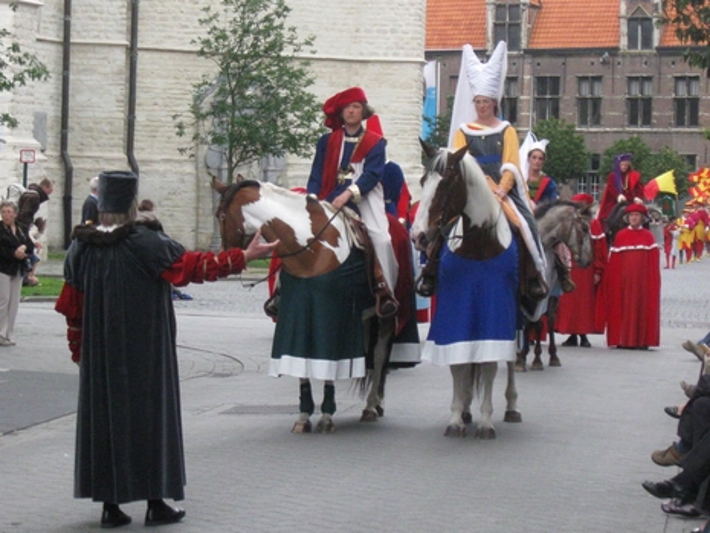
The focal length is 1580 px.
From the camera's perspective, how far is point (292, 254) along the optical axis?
1059 centimetres

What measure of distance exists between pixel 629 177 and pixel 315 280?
9.46 meters

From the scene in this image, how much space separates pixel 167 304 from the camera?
7.91 metres

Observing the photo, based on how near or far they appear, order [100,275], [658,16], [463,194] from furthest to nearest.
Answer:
[658,16] → [463,194] → [100,275]

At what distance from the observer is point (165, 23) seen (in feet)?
150

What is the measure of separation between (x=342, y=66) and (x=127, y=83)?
6.51m

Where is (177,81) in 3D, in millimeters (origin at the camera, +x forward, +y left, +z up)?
(45826, 5140, 5361)

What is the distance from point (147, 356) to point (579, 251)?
973 centimetres

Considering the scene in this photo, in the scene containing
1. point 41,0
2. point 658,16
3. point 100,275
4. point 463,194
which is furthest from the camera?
point 41,0

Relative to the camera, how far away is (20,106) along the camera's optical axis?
1525 inches

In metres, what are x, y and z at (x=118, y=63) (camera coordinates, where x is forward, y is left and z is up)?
(44.99, 6.75, 5.79)

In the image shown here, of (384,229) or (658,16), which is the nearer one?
(384,229)

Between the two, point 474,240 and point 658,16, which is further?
point 658,16

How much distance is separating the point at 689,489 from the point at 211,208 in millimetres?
38627

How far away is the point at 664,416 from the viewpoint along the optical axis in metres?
12.6

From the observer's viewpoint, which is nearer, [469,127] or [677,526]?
[677,526]

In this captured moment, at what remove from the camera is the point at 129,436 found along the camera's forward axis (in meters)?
7.73

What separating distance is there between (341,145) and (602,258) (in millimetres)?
8585

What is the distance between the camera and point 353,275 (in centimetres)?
1111

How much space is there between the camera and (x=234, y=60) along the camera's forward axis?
4216cm

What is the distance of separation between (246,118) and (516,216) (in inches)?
1183

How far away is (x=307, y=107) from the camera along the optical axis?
1644 inches

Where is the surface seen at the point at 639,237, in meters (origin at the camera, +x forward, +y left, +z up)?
(19.52, -3.49, 0.36)
